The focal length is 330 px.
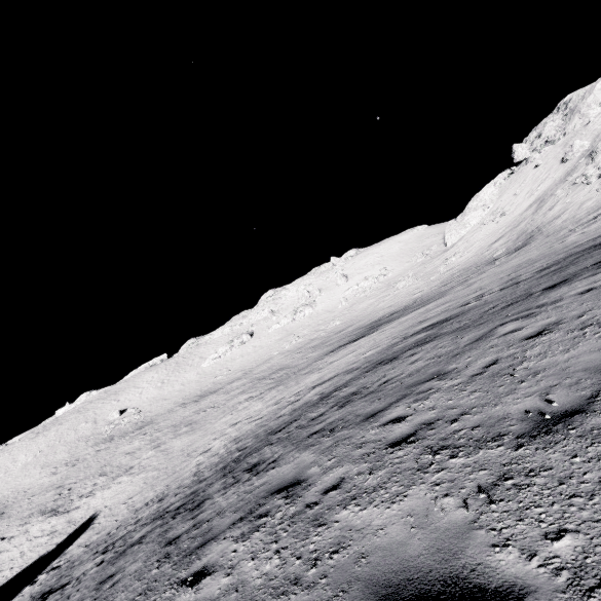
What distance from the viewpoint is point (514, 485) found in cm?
309

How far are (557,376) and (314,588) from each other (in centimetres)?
438

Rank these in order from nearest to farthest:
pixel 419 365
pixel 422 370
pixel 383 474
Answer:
pixel 383 474 → pixel 422 370 → pixel 419 365

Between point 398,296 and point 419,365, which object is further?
point 398,296

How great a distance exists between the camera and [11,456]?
59852 millimetres

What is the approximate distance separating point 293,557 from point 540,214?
4652 cm

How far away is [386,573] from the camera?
9.33 feet

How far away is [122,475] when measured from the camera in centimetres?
3217

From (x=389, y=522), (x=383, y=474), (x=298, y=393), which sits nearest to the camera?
(x=389, y=522)

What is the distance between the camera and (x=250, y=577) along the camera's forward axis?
12.9ft

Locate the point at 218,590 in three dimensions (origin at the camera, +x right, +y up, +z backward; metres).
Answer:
(-1.04, -3.68, -4.05)

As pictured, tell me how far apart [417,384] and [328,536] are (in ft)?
15.9

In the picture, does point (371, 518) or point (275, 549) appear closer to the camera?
point (371, 518)

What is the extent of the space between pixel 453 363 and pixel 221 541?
6.27m

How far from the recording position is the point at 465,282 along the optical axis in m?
32.6

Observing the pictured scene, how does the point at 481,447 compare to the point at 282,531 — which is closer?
the point at 481,447

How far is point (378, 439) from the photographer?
5.91 meters

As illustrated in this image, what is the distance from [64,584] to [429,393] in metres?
16.2

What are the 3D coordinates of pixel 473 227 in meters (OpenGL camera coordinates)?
(29.19, 12.17, -55.93)

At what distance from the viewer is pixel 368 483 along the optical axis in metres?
4.53

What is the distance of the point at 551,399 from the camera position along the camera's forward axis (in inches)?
169

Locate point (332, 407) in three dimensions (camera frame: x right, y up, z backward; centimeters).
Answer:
(111, -372, -1125)

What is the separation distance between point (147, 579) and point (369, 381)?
8170 mm
